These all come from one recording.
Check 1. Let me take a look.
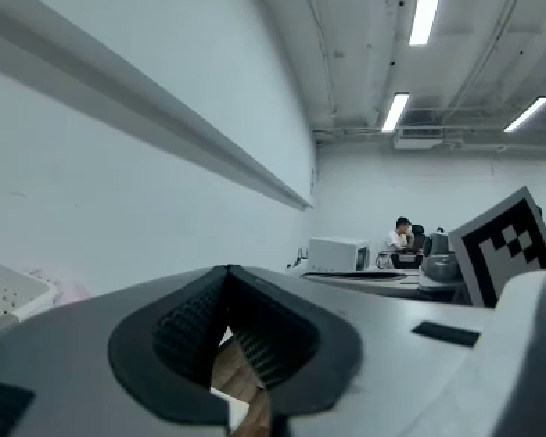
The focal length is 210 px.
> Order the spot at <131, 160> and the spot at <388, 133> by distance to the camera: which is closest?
the spot at <131, 160>
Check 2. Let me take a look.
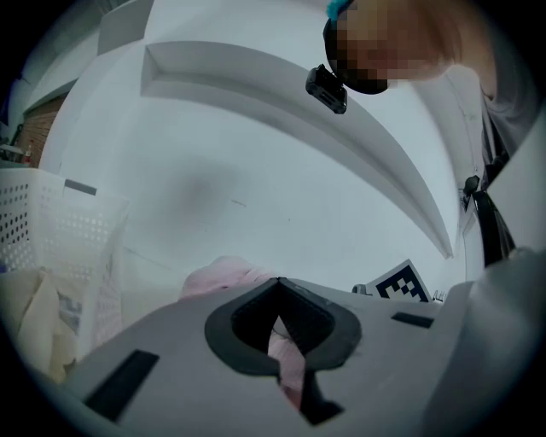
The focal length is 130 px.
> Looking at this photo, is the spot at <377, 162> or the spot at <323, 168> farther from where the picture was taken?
the spot at <377, 162>
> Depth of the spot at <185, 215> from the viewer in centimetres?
35.7 cm
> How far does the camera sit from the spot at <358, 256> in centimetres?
54.2 cm
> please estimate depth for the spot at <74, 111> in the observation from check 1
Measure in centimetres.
37.9 cm
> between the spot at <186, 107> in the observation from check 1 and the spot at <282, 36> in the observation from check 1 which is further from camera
the spot at <282, 36> in the observation from check 1
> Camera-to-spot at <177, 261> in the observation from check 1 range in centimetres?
96.9 cm
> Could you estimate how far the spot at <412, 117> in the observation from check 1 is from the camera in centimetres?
365.6 cm
